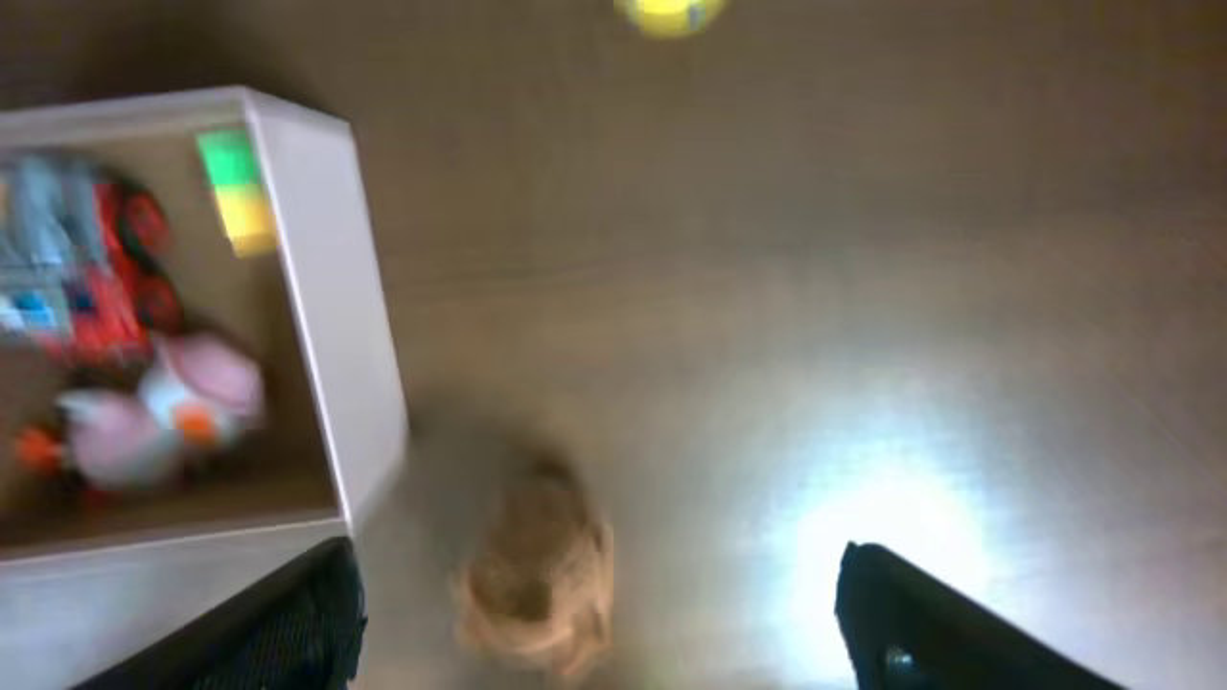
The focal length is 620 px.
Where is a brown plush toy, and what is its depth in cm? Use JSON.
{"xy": [533, 583], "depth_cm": 30.4}
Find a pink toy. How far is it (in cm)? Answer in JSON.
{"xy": [138, 437], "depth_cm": 32.0}
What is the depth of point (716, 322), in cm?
36.9
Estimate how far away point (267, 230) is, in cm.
29.8
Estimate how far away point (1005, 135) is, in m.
0.352
